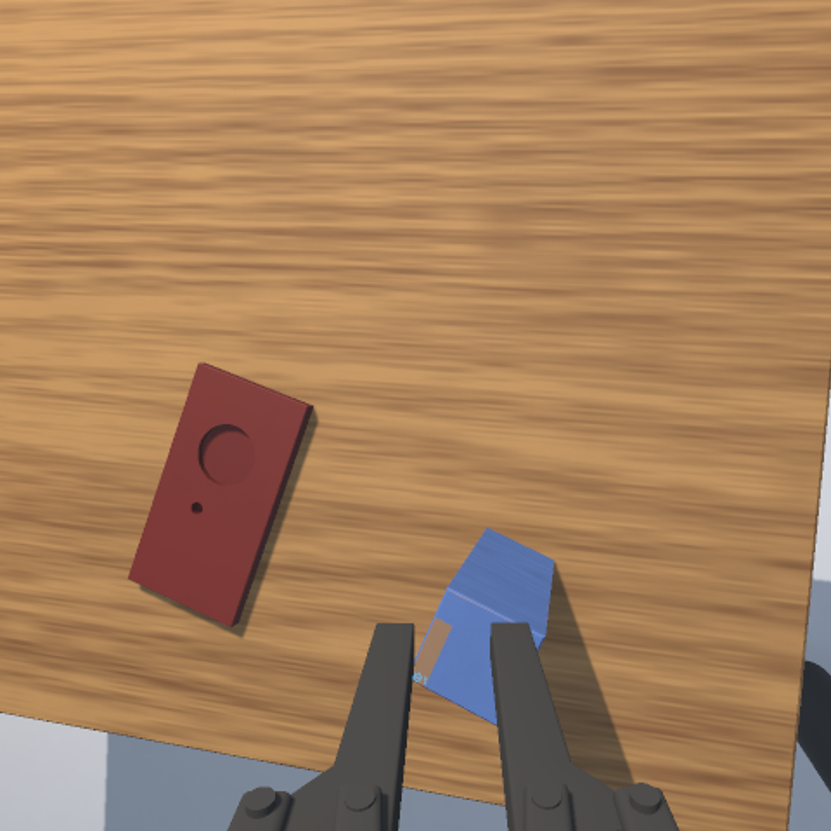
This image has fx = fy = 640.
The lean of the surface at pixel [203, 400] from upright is 90°.
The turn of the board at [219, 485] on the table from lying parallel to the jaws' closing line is 69°.
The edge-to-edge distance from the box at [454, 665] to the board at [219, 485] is 11 centimeters.
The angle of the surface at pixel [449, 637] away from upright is 90°.
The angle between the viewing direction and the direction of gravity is 14°.
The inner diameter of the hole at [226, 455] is 3 centimeters.
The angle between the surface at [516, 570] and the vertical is 0°.
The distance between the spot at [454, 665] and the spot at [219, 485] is 19 centimeters.
